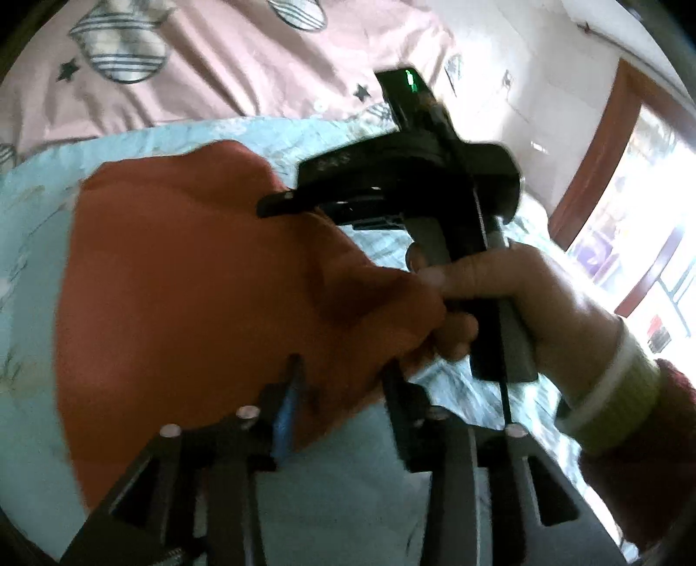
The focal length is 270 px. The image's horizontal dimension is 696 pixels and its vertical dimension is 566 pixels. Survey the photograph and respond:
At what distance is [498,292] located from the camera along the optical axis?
0.114 meters

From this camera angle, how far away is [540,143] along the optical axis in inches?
42.72

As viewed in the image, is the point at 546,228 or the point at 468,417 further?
the point at 546,228

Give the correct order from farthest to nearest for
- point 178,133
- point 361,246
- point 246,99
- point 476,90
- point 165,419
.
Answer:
point 476,90, point 246,99, point 178,133, point 361,246, point 165,419

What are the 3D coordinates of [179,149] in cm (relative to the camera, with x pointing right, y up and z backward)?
(-22.7, 19.9, -28.6)

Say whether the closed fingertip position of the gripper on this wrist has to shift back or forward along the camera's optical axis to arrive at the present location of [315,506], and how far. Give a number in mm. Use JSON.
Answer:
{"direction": "back", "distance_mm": 27}

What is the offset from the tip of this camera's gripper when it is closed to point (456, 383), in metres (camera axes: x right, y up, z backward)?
(0.081, -0.030, -0.040)

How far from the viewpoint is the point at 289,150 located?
1.153 ft

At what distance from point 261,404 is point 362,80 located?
0.589 metres

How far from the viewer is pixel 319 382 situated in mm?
131

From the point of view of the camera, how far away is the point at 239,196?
7.66 inches

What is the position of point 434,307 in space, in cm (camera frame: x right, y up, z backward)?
(4.1, -0.7, -11.6)

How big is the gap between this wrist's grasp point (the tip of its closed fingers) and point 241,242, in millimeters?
103

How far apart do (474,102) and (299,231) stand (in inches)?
45.30

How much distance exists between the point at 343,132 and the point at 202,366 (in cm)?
48.0

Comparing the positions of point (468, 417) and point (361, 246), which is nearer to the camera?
point (468, 417)

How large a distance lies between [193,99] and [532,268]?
480mm

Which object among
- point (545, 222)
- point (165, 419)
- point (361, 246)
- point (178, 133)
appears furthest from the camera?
point (545, 222)

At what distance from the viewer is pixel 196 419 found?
105 millimetres

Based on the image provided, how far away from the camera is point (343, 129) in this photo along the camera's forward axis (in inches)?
17.89

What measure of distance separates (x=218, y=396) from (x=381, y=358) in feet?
0.265

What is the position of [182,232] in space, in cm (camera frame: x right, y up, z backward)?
(-11.4, 4.3, -16.5)

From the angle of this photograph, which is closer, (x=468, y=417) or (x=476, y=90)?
(x=468, y=417)

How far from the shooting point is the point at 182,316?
132 mm

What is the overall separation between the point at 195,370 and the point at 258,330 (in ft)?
0.133

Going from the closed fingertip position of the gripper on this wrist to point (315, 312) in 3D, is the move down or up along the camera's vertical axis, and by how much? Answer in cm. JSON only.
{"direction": "up", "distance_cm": 2.3}

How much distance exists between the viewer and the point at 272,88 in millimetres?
360
